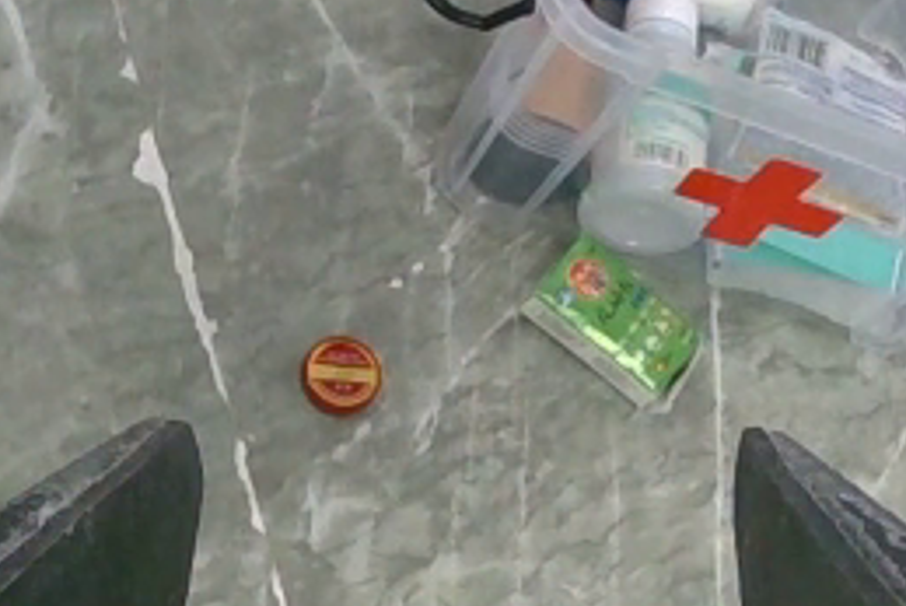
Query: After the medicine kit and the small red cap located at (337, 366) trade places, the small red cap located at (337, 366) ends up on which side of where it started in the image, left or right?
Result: right
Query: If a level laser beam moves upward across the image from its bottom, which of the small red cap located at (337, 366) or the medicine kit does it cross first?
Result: the small red cap
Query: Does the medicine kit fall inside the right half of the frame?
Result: yes
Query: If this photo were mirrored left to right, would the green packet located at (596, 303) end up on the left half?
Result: yes
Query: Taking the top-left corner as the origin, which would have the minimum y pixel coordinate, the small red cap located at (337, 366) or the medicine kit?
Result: the medicine kit
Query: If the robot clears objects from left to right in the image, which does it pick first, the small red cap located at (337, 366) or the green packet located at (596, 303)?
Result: the small red cap
